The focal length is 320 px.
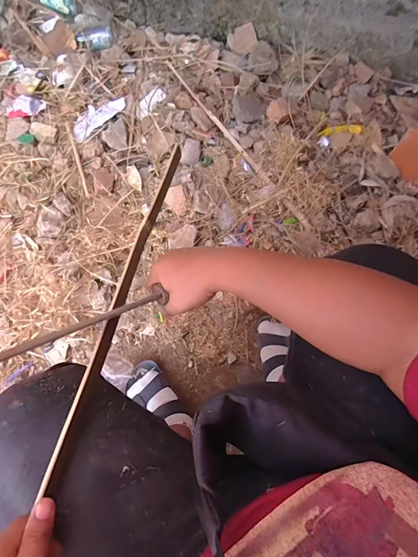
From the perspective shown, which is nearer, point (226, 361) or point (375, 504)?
point (375, 504)

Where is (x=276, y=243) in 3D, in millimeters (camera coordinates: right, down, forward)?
(178, -93, 853)

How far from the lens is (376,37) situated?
980 millimetres

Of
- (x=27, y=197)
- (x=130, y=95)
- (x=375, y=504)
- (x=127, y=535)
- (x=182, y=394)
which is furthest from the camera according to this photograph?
(x=130, y=95)

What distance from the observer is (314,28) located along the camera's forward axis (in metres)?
1.00

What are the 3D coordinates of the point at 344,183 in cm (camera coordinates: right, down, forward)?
(35.7, -25.2, 84.9)

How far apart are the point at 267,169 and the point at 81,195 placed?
0.51 m

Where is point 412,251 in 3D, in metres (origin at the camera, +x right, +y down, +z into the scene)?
(0.530, -0.071, 0.838)

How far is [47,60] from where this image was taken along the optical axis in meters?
1.02

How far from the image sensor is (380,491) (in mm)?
272

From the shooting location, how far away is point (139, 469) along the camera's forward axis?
35.9 centimetres

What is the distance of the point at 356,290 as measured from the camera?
31.4 centimetres

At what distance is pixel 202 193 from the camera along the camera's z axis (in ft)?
2.78

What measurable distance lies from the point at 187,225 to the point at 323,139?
1.582 ft

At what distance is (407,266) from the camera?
1.348 ft

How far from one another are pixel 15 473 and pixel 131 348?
450mm

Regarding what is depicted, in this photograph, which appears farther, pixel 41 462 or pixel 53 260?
pixel 53 260

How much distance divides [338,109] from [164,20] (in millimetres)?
637

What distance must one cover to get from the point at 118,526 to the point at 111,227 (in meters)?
0.66

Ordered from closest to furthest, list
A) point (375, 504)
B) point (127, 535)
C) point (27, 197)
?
point (375, 504) → point (127, 535) → point (27, 197)

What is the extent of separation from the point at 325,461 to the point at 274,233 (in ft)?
1.99

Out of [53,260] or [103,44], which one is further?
[103,44]

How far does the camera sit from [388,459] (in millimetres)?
336
